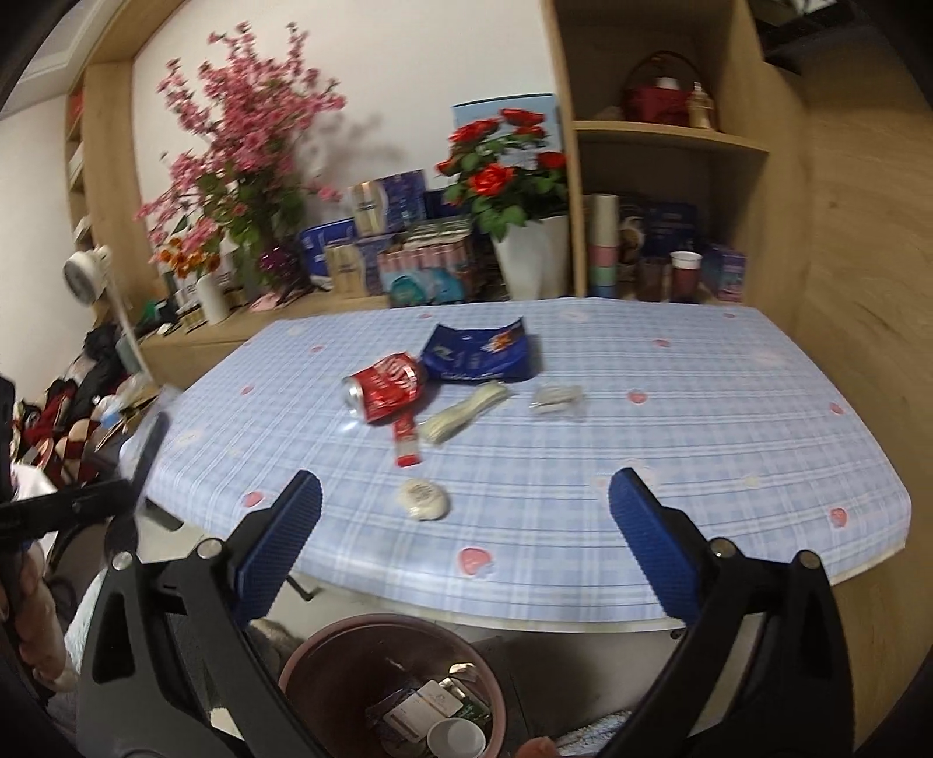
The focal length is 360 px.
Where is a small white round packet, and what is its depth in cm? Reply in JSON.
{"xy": [424, 499], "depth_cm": 30.5}
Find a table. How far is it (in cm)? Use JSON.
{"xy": [700, 442], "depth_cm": 32.0}
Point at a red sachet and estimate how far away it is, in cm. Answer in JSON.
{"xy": [407, 442], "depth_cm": 38.7}
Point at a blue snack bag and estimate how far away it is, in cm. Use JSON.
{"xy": [479, 355], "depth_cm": 51.6}
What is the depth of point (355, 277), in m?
0.98
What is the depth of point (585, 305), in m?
0.66
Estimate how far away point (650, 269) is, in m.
0.69
